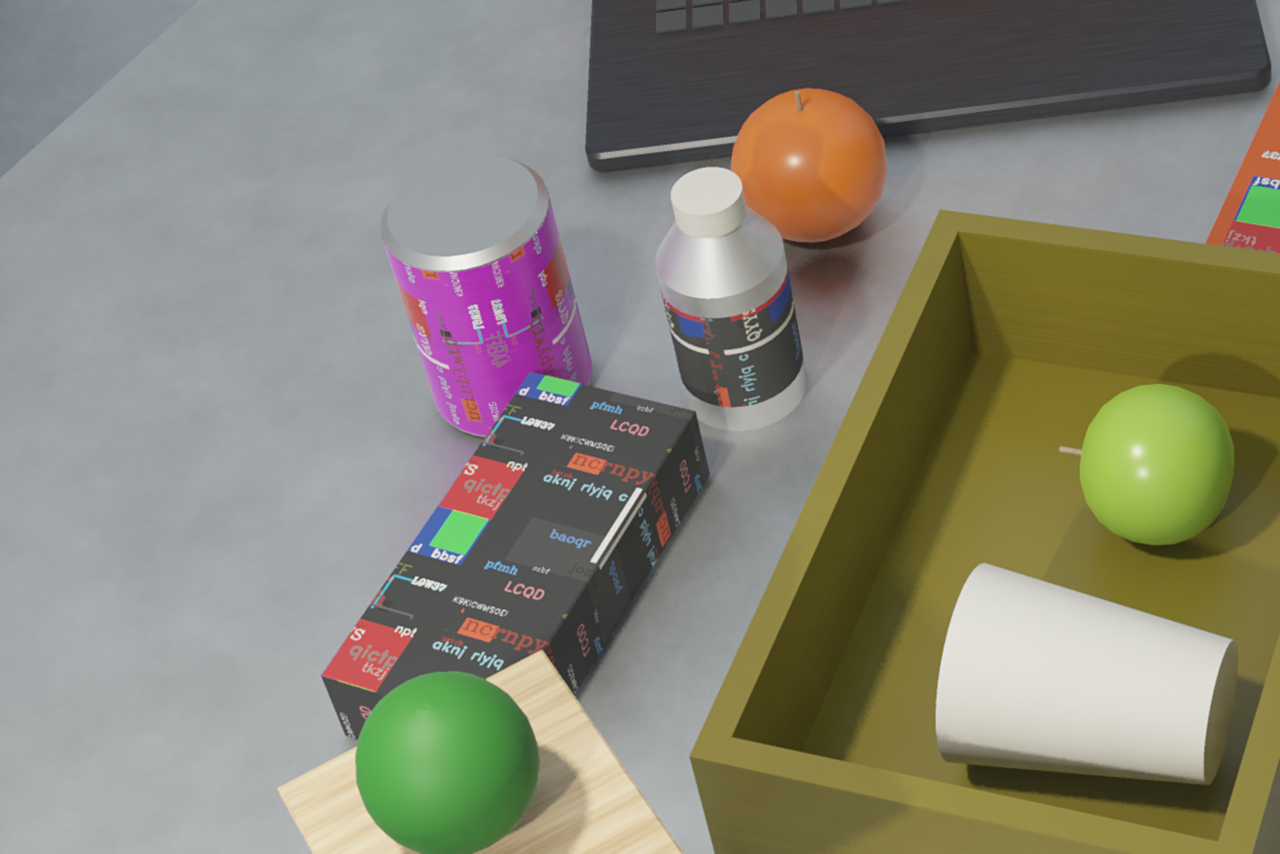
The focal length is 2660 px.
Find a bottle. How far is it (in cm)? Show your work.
Pixel: (729, 306)
Endpoints: (665, 310), (790, 286)
Span in pixels = sqrt((790 - 665)**2 + (310 - 286)**2) = 127 px
Real span ~ 5.5 cm
Depth = focal length * real span / span in pixels = 2660 * 5.5 / 127 = 115.2 cm
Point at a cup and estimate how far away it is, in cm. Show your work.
Pixel: (1080, 685)
Endpoints: (942, 657), (1231, 715)
Span in pixels = sqrt((1231 - 942)**2 + (715 - 657)**2) = 295 px
Real span ~ 10.9 cm
Depth = focal length * real span / span in pixels = 2660 * 10.9 / 295 = 98.3 cm
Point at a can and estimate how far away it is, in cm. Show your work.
Pixel: (483, 284)
Endpoints: (447, 160), (520, 385)
Span in pixels = sqrt((520 - 447)**2 + (385 - 160)**2) = 237 px
Real span ~ 10.3 cm
Depth = focal length * real span / span in pixels = 2660 * 10.3 / 237 = 115.6 cm
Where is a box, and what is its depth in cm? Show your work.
Pixel: (529, 544)
Endpoints: (433, 513), (610, 635)
Span in pixels = sqrt((610 - 433)**2 + (635 - 513)**2) = 215 px
Real span ~ 9.0 cm
Depth = focal length * real span / span in pixels = 2660 * 9.0 / 215 = 111.3 cm
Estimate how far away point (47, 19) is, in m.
3.00
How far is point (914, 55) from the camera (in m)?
1.31
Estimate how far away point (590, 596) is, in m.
1.07
